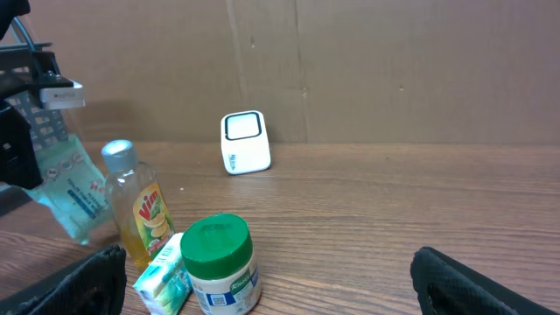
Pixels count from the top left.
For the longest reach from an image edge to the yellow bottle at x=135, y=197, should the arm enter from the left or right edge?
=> right
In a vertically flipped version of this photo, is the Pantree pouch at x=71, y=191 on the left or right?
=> left
